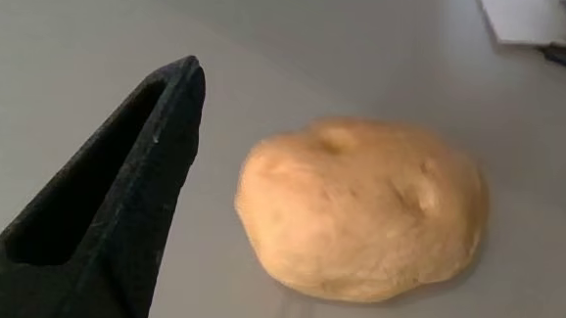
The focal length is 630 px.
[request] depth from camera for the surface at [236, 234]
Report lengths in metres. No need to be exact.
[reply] 0.24 m
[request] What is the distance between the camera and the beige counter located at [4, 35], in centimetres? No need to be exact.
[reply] 34 cm
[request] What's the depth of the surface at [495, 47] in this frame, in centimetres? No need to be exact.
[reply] 38 cm
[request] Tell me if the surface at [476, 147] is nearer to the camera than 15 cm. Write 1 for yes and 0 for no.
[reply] 0
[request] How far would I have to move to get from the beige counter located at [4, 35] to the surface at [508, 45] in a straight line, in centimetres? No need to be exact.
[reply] 28 cm
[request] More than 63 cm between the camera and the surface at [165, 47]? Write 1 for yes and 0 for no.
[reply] 0
